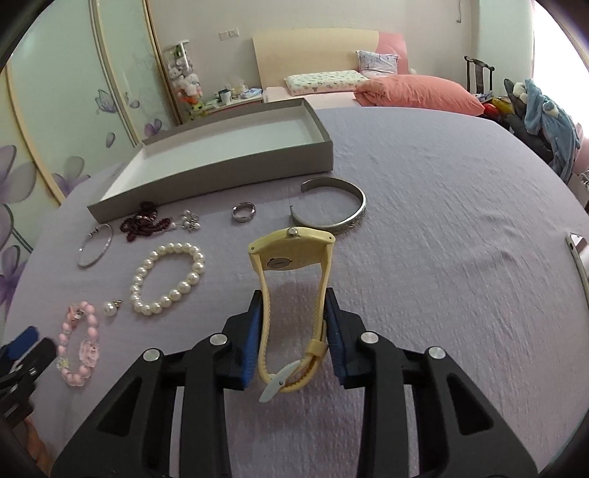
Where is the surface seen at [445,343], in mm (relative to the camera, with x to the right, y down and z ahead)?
(92, 63, 104)

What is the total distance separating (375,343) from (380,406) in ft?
0.091

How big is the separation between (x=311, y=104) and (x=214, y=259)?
1.419 metres

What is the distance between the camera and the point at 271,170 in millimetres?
217

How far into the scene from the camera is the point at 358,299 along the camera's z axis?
134mm

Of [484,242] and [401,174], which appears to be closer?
[484,242]

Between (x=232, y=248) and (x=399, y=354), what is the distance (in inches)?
5.58

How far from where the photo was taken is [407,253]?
5.93 inches

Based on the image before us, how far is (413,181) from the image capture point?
204mm

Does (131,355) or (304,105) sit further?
(304,105)

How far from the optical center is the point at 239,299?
0.145 metres

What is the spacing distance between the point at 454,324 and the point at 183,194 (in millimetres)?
270

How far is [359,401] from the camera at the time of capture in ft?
0.308

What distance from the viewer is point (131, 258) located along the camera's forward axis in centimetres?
18.4

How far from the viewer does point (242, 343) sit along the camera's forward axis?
0.075 metres

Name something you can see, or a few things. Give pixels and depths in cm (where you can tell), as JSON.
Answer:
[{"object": "purple cloth", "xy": [441, 257], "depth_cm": 14.3}, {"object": "silver cuff", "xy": [339, 210], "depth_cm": 18.8}, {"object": "small silver ring", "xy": [243, 212]}, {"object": "yellow watch", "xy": [293, 294], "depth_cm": 14.3}]

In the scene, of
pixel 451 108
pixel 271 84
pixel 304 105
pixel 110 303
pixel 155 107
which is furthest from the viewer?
pixel 271 84

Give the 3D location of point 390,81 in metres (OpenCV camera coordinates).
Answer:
(0.524, -0.856, 0.927)
